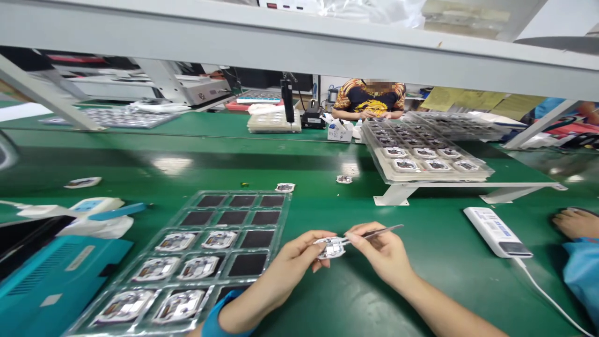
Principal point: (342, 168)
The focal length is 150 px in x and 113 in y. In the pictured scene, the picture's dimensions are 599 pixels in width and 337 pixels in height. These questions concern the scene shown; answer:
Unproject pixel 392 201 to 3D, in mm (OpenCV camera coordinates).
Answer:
(133, 117, 398)

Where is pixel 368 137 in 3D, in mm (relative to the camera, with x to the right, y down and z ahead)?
(73, -115, 412)

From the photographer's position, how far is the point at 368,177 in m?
0.52

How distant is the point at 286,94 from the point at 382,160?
508 millimetres

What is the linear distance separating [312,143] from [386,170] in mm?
547

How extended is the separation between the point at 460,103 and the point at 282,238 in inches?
33.69

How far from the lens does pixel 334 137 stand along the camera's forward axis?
69.1cm

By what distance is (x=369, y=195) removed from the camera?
0.44m

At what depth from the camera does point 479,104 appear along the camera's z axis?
60.1 cm

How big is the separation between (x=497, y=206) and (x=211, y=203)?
34.51 inches

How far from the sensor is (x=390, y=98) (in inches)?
42.19

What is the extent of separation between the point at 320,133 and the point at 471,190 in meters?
0.69

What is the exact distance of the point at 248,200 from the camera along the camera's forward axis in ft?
1.28

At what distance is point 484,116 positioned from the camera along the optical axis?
783 mm

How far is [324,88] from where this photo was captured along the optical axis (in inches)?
93.02

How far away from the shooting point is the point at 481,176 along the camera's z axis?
1.048 feet

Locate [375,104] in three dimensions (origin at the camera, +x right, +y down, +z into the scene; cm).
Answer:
(23.4, -61.1, 106.3)
